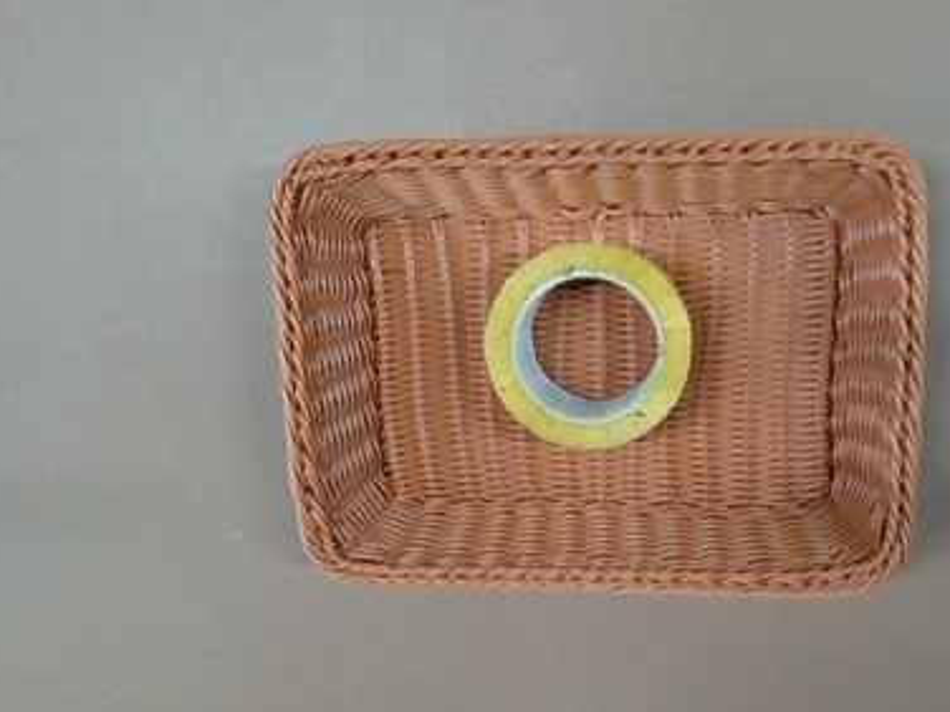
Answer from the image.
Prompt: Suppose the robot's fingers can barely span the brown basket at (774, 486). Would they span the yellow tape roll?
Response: yes

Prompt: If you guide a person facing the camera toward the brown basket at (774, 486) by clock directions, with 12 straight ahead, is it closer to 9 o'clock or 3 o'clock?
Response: 9 o'clock

